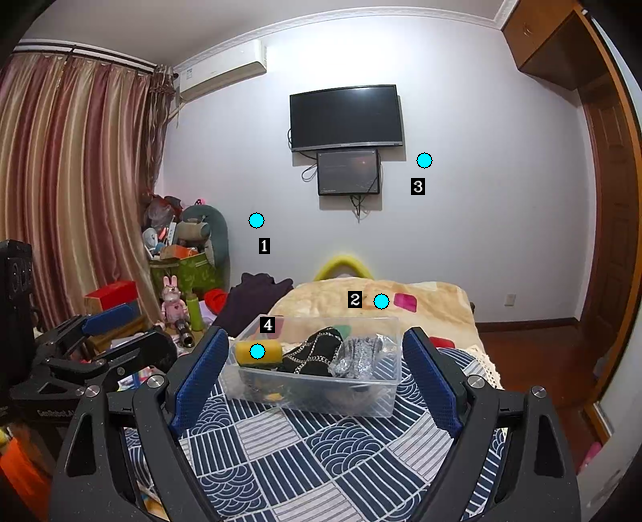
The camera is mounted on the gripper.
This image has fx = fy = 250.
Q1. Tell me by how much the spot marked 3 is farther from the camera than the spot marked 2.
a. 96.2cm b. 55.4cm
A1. b. 55.4cm

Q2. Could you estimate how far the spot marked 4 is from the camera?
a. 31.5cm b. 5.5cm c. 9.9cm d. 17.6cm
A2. a. 31.5cm

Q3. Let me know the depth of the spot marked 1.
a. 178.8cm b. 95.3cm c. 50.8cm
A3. a. 178.8cm

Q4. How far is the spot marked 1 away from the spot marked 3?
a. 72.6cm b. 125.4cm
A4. b. 125.4cm

